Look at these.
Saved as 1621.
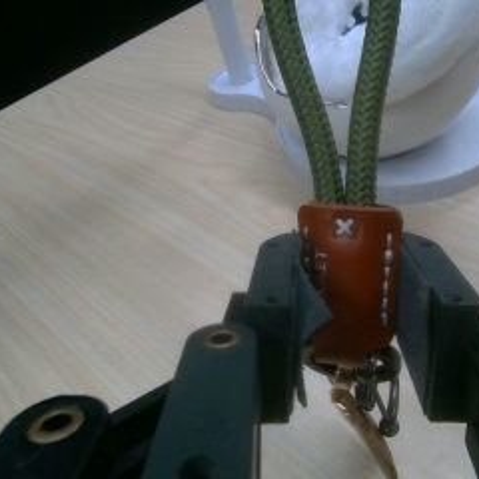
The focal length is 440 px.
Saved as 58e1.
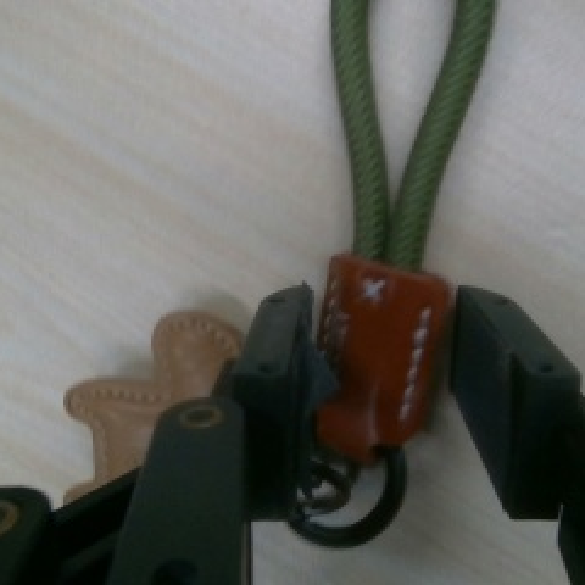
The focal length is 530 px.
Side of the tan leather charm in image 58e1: left.
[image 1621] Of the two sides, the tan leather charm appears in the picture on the right.
